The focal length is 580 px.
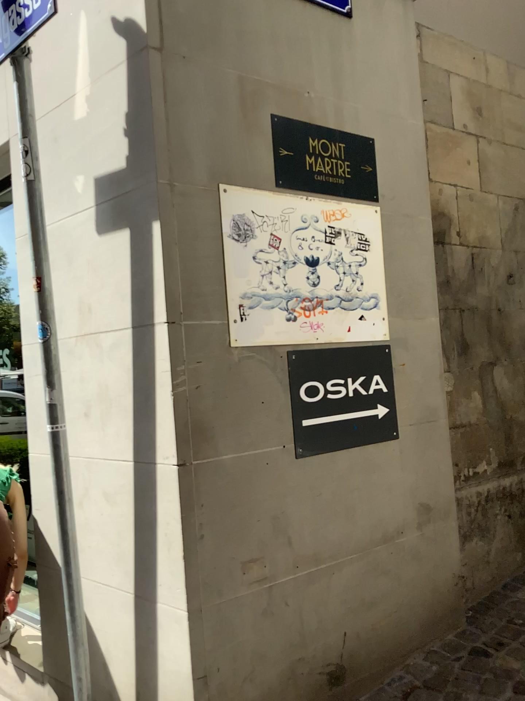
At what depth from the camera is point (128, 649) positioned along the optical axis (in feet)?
6.77

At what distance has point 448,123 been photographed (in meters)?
2.99

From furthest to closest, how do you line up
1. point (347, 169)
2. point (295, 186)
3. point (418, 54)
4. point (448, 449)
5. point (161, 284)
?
point (418, 54)
point (448, 449)
point (347, 169)
point (295, 186)
point (161, 284)

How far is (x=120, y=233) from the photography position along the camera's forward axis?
203 cm

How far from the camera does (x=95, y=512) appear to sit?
85.6 inches

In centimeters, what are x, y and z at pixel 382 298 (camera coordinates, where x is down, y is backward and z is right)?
(-21, -247, 51)

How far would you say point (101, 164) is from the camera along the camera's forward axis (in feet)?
6.89

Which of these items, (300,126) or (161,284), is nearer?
(161,284)

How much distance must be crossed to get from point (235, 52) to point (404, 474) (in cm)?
179

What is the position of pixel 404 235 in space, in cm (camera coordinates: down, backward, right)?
(-50, -259, 63)

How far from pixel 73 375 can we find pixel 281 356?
811mm

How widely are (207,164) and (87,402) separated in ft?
3.21

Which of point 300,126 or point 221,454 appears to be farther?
point 300,126

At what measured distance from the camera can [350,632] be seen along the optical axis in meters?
2.24

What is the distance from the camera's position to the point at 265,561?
2.03 meters

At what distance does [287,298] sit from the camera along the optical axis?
216cm

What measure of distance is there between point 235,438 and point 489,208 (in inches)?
81.1

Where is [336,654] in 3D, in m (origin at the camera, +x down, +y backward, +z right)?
(1.15, -2.19, 0.27)

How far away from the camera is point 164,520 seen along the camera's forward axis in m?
1.89

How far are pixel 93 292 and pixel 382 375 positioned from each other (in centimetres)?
121

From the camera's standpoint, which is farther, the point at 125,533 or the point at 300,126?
the point at 300,126

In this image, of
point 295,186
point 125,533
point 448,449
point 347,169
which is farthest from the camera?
point 448,449

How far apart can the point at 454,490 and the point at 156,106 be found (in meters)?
2.11
